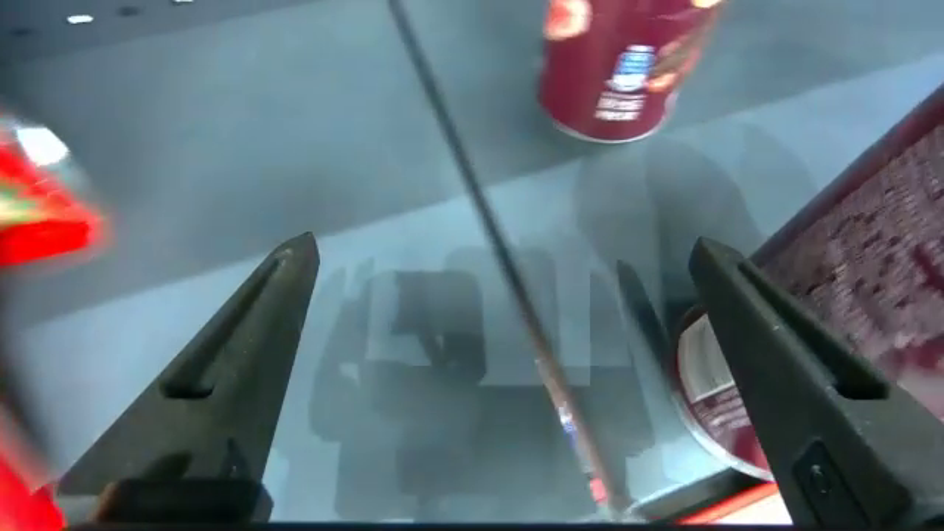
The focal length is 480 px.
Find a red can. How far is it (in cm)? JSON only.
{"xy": [624, 44], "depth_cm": 18.5}
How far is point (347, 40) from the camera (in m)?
0.263
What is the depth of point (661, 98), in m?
0.211
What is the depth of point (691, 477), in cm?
16.5
